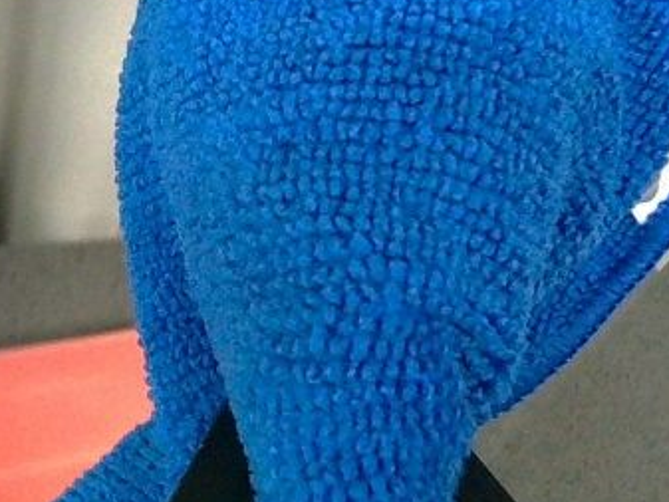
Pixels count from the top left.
Give me the range from the camera to the towel at (429,114). (Unit: centimeters) -> I'd estimate 7.5 cm.
In the actual world, the towel at (429,114) is how far from the surface at (668,114) (centimeters)? -> They're about 4.0 cm apart.
Say which is more distant from the camera: the surface at (282,360) or the surface at (668,114). -> The surface at (668,114).
So how far away from us is the surface at (658,340) in this picture (centimeters)? -> 66.6 cm or so.
How much extra distance from the camera does the surface at (558,447) have compared with the surface at (141,316) (centimeters)? -> Something like 44.5 cm.
Distance of the surface at (536,120) from the lens (centimeters)? -> Depth: 8.0 cm.
How far back from the lens is the surface at (308,354) (centimeters)? -> 6.9 cm or so.
Measure the straight-line distance from the surface at (658,340) to the surface at (558,447). (Unit: centimeters) -> About 17.0 cm apart.
